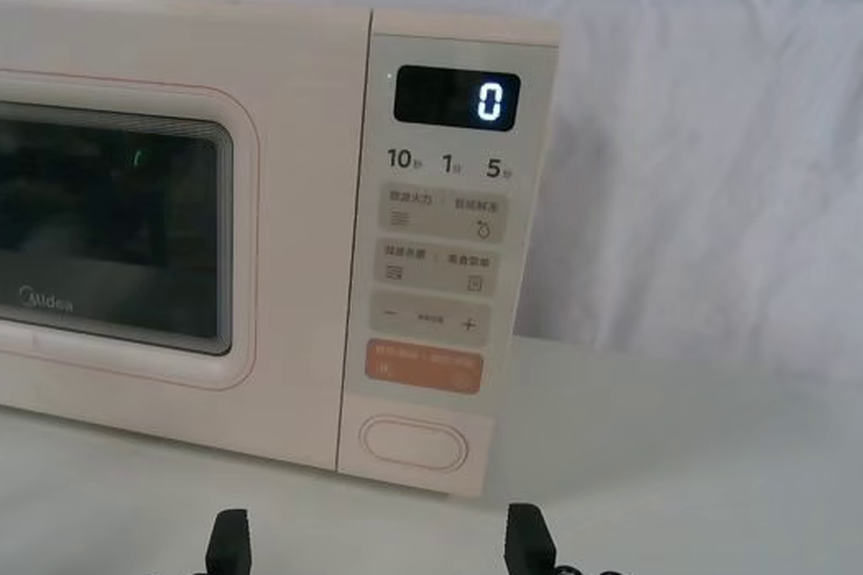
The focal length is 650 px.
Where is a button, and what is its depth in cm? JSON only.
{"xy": [398, 439], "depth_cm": 34.7}
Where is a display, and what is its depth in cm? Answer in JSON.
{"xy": [441, 97], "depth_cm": 28.0}
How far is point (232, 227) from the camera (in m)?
0.33
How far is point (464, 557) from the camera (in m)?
0.33
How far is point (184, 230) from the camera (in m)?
0.34
